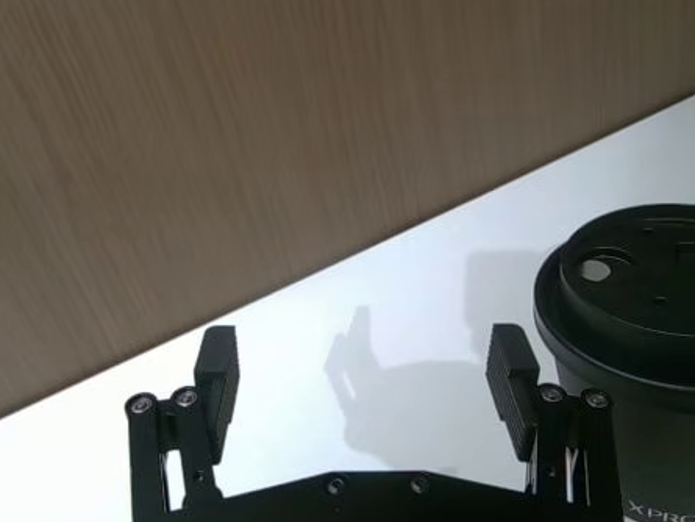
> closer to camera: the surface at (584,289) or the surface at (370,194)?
surface at (584,289)
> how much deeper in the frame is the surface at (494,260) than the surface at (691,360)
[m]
0.223
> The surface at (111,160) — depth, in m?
0.337
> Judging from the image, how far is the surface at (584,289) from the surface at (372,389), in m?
0.157
